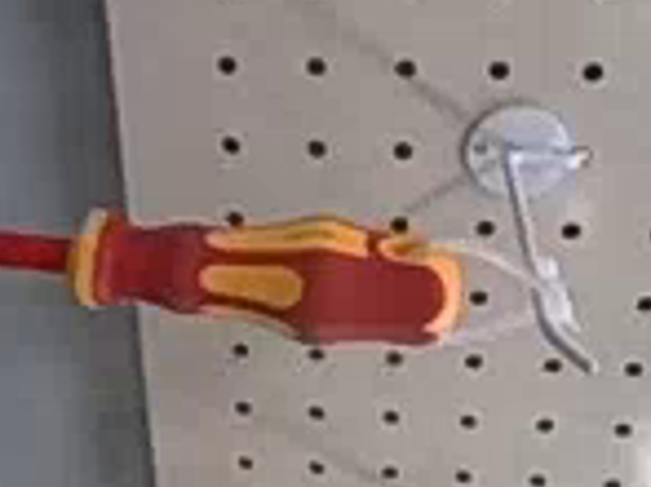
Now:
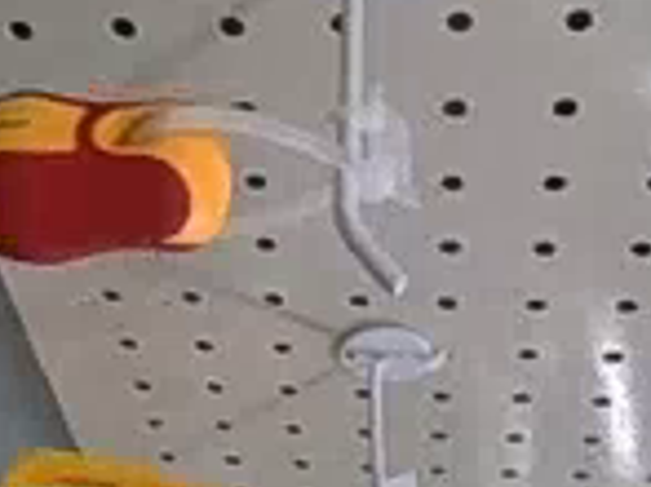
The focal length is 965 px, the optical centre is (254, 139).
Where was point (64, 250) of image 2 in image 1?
[346, 329]
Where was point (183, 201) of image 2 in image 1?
[440, 300]
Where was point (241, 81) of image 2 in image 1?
hidden
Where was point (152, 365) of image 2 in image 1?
out of view
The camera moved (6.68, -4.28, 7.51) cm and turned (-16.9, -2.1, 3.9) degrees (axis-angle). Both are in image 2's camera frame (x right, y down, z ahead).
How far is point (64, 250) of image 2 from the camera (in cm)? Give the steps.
In image 1: (346, 329)
Lens distortion: small
With the camera's turn undone = (346, 329) rotated by (16.9, 2.1, -3.9) degrees = (384, 34)
Disparity in x = 384 - 64 = 320 px
Pixels from centre = 384 - 254 = 130 px
Depth = (focal length * move right - pixels from centre * move ahead) / disparity = (965 * 6.68 - 130 * 7.51) / 320 = (6446.2 - 976.3) / 320 = 5469.9 / 320 = 17.1 cm
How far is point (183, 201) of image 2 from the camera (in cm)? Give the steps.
In image 1: (440, 300)
Lens distortion: small
With the camera's turn undone = (440, 300) rotated by (16.9, 2.1, -3.9) degrees = (477, -1)
Disparity in x = 477 - 183 = 294 px
Pixels from centre = 477 - 254 = 223 px
Depth = (focal length * move right - pixels from centre * move ahead) / disparity = (965 * 6.68 - 223 * 7.51) / 294 = (6446.2 - 1674.73) / 294 = 4771.47 / 294 = 16.2 cm
